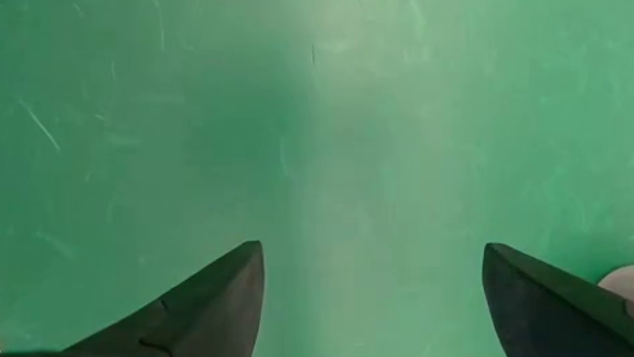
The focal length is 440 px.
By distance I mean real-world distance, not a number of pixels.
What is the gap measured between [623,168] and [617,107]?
3.5 cm

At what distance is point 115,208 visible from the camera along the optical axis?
0.707 ft

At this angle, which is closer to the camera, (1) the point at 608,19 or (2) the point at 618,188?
(1) the point at 608,19

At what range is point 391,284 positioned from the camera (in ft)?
0.785

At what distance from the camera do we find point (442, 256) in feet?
0.780

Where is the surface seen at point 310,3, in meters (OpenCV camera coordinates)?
(-0.003, -0.080, 0.201)

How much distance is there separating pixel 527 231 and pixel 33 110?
0.256 meters

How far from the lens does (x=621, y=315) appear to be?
0.222 ft

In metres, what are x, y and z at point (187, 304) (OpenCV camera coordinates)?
(-0.021, 0.021, 0.072)

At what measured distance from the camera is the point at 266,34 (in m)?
0.203

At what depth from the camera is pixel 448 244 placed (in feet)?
0.776

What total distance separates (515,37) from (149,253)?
212 mm

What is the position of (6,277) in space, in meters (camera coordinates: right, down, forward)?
(-0.153, 0.049, 0.219)

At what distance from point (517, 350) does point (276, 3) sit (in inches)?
6.73

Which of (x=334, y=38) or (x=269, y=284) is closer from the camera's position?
(x=334, y=38)

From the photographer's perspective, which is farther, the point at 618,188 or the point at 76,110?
the point at 618,188

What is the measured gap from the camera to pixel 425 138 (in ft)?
0.726

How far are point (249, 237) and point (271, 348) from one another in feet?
0.218

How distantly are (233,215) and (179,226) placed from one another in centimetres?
2.7

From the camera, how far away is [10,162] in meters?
0.206

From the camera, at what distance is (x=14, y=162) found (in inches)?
8.11
